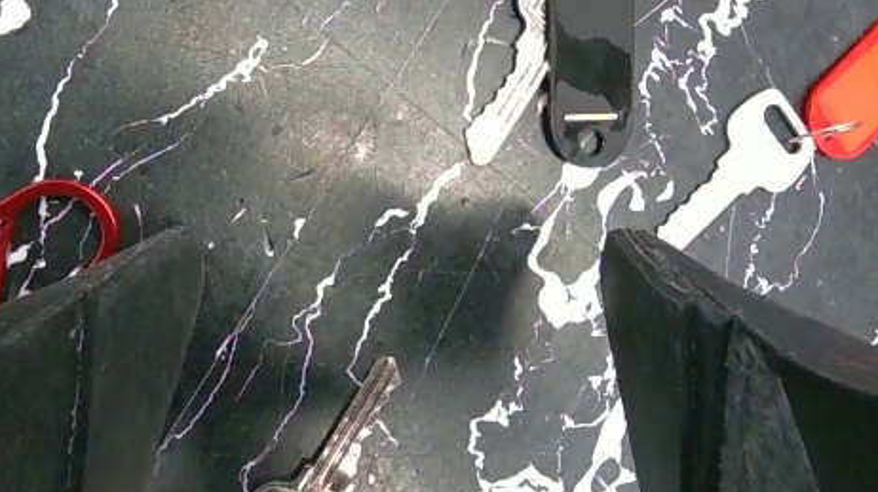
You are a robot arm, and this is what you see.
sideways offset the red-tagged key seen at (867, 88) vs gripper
122 millimeters to the right
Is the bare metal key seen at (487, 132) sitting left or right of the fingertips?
Right
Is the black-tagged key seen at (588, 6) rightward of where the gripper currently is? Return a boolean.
True
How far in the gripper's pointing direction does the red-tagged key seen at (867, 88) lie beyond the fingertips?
54 millimeters
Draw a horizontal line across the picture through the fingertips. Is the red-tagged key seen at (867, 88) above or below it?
Above
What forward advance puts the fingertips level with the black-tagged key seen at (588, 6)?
52 millimeters
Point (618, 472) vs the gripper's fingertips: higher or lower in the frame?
Lower
